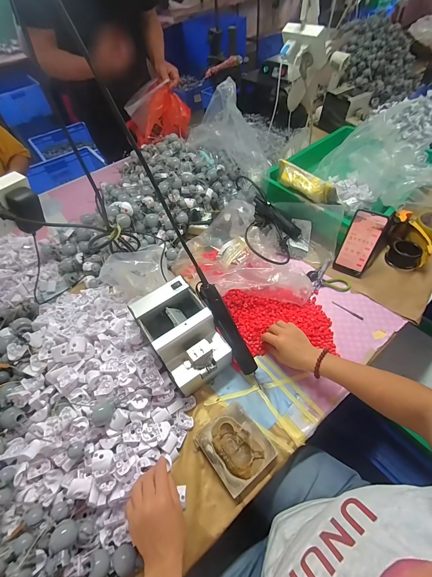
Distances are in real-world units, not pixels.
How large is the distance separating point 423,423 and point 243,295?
15.95 inches

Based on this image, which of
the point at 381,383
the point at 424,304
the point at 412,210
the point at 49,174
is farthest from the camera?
the point at 49,174

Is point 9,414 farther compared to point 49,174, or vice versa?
point 49,174

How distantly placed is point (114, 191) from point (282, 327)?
679mm

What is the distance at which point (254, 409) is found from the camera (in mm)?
538

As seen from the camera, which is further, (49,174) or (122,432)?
(49,174)

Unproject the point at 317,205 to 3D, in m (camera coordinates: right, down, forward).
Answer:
(0.284, -0.232, 0.733)

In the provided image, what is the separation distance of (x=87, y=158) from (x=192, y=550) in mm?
1782

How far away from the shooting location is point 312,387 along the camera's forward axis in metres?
0.553

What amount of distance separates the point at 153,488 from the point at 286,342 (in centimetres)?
33.0

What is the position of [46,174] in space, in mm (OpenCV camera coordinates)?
(-927, -623, 1434)

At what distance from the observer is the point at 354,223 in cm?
66.9

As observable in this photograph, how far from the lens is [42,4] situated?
1.064m

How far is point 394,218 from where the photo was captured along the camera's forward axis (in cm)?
75.9

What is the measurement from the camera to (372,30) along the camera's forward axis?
5.366ft

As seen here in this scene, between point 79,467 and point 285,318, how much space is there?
0.487 metres

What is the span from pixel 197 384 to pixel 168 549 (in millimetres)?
251

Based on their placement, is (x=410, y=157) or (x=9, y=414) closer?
(x=9, y=414)

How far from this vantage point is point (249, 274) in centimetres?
63.4

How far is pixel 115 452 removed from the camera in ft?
1.441

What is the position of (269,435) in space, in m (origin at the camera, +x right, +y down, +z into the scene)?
(0.103, 0.281, 0.504)

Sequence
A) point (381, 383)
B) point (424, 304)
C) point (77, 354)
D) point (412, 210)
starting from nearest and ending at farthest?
point (381, 383), point (77, 354), point (424, 304), point (412, 210)

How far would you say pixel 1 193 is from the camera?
0.460m
